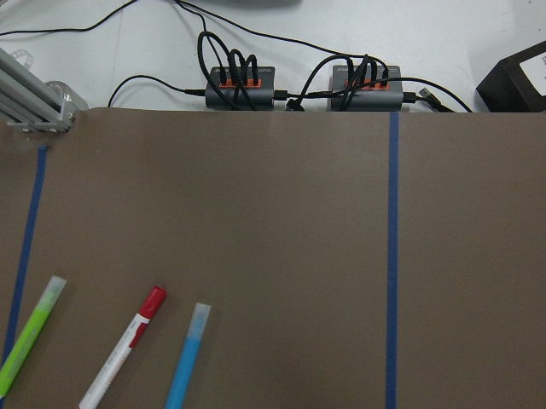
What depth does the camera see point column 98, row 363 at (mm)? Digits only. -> 406
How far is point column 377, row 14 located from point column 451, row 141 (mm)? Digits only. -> 268
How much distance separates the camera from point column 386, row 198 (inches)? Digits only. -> 16.6
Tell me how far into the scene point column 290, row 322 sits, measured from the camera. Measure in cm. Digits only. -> 40.1
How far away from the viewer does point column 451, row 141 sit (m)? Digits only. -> 0.431
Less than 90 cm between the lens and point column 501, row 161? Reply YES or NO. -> YES
